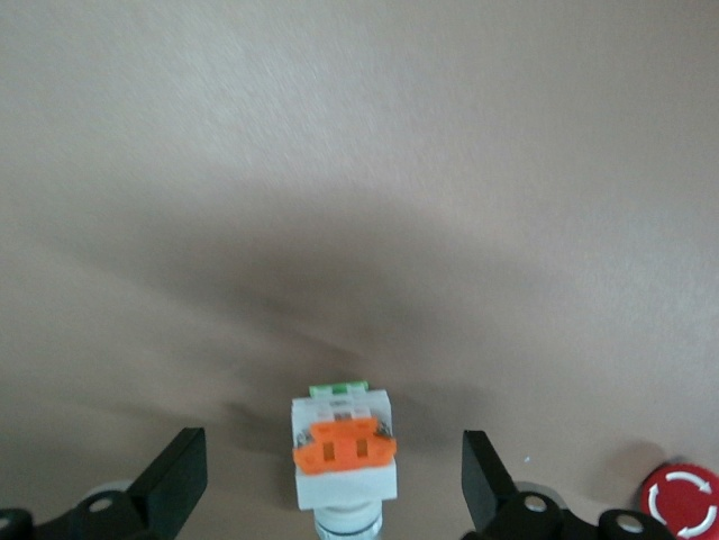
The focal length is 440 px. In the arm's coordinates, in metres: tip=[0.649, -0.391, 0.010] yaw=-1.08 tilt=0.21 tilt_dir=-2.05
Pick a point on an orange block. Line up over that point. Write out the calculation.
Orange block: pixel (344, 448)
Going straight down, the gripper lands at: (335, 439)
Error right in the image ≈ 0.002 m
Error up in the image ≈ 0.004 m
Image right, in the arm's axes = (cos(yaw), sin(yaw)) = (cos(-1.08), sin(-1.08)) = (0.471, -0.882)
Image up, in the arm's axes = (-sin(yaw), cos(yaw)) = (0.882, 0.471)
Move = error right · image right + error up · image up = 0.002 · (0.471, -0.882) + 0.004 · (0.882, 0.471) = (0.004, 0.000) m
Goal = tip + move = (0.649, -0.391) + (0.004, 0.000) = (0.653, -0.391) m
Length of the move = √(0.004² + 0.000²) = 0.004 m
Lined up to begin with (within 0.02 m)? 0.004 < 0.02, so yes
